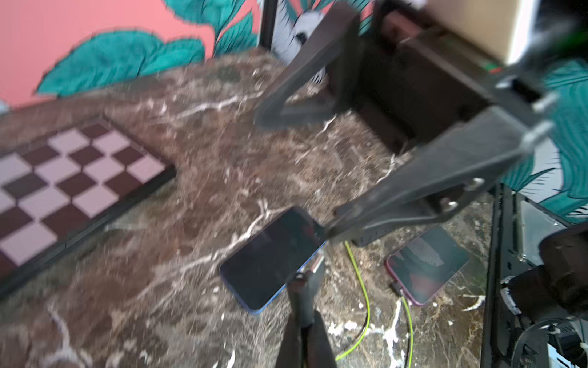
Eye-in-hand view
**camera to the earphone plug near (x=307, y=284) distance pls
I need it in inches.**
Approximately 3.1 inches.

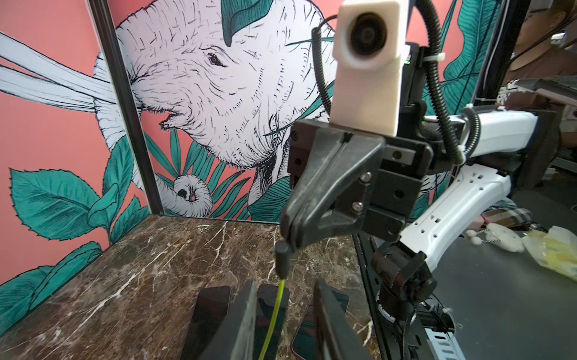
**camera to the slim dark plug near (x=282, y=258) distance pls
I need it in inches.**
Approximately 3.8 inches.

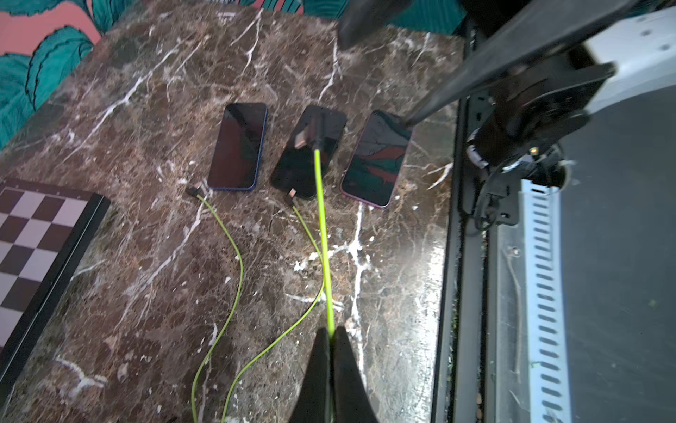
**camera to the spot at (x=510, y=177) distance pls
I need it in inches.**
Approximately 12.7 inches.

